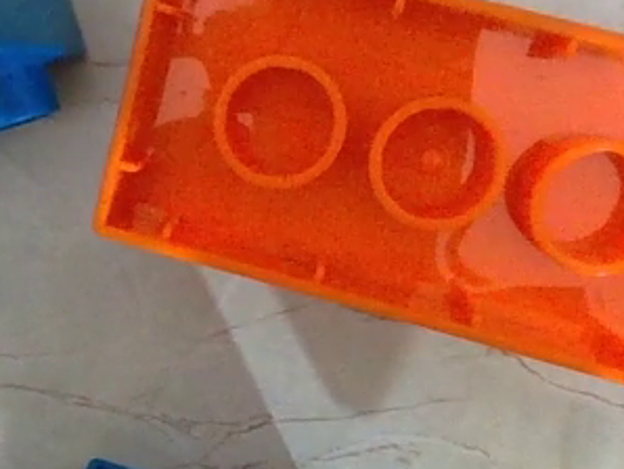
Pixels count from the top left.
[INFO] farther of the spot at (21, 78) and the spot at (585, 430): The spot at (585, 430)
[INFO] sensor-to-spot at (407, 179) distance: 89 mm
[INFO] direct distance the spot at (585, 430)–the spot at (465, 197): 35 mm
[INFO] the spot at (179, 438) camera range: 102 mm
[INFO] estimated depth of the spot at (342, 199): 90 mm
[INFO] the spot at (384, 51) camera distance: 88 mm
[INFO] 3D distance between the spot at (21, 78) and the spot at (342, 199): 36 mm
